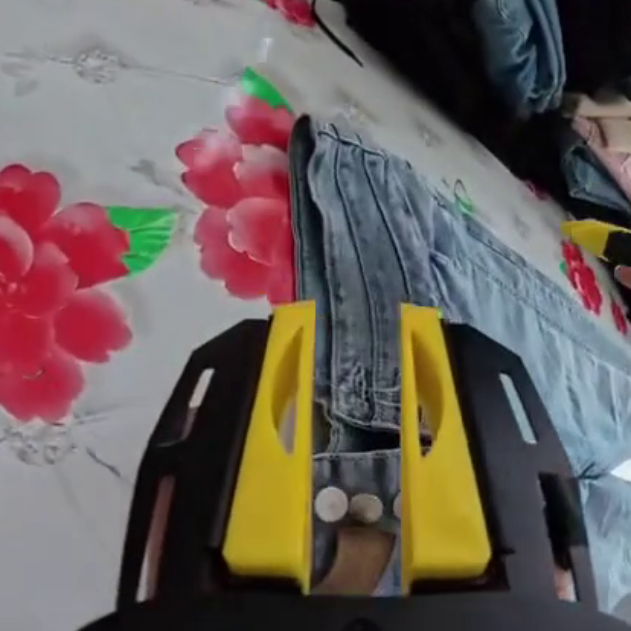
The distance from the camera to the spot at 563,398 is 53.5cm.
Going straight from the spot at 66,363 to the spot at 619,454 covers 81.8cm.
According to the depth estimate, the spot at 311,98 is 45.7cm from the camera.
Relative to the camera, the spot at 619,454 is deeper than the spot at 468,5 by 13.0cm.
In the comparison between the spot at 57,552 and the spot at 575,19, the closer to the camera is the spot at 57,552.
